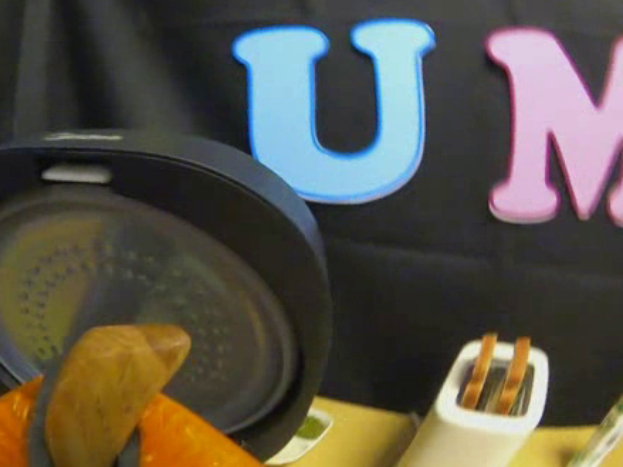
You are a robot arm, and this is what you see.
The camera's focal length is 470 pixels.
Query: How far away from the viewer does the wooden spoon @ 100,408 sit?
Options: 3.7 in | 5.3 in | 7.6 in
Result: 3.7 in
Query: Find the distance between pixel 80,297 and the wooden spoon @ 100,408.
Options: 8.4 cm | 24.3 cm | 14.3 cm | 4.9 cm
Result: 14.3 cm
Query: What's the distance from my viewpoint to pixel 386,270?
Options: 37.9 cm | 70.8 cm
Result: 70.8 cm
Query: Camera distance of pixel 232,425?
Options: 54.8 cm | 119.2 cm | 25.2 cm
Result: 25.2 cm
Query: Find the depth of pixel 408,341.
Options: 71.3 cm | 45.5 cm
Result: 71.3 cm
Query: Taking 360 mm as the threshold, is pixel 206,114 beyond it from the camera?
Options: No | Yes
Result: Yes
